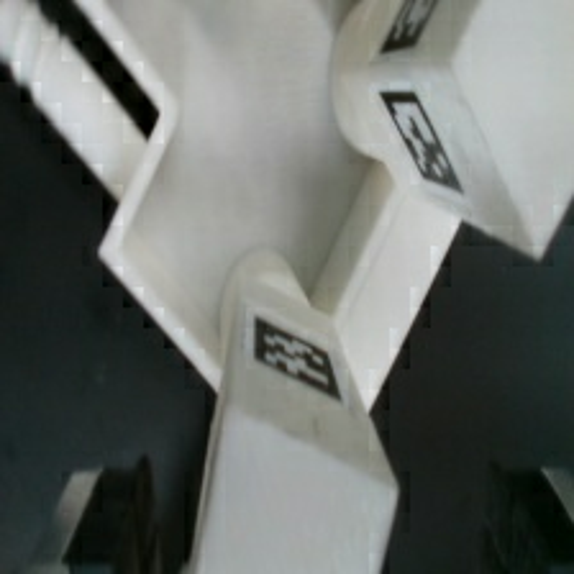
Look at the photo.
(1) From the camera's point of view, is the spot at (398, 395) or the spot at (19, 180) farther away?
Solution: spot at (398, 395)
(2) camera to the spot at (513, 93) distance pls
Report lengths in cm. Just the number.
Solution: 7.5
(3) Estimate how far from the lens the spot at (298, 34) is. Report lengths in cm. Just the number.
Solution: 14.9
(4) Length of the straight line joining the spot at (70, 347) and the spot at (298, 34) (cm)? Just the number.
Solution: 10.5
